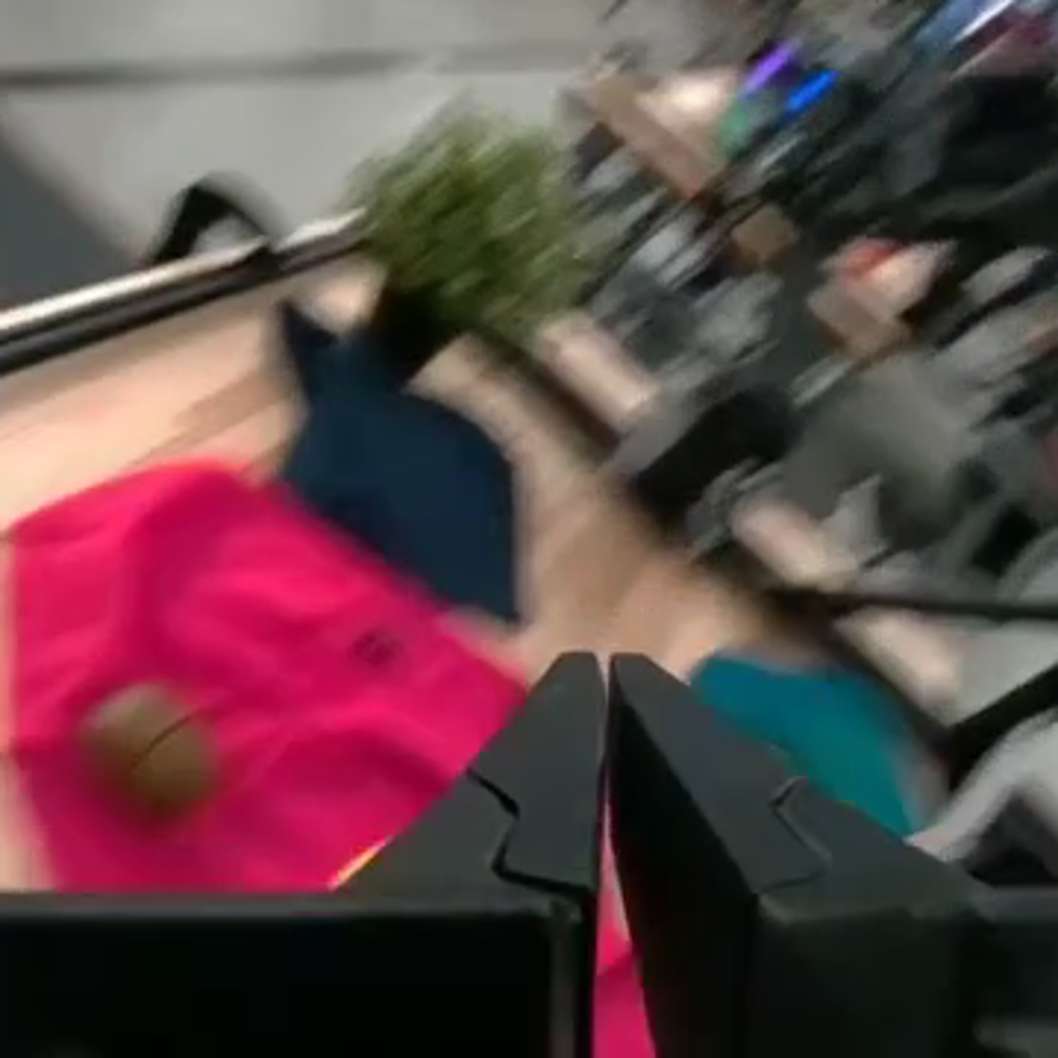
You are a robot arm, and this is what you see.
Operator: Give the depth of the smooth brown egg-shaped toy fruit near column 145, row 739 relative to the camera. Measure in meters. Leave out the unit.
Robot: 0.431
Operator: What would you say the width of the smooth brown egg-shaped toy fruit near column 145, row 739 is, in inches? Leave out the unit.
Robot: 2.5
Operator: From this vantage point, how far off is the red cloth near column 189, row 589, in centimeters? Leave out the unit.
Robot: 54.6
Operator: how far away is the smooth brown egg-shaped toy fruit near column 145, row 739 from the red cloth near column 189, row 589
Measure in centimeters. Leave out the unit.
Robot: 13.3
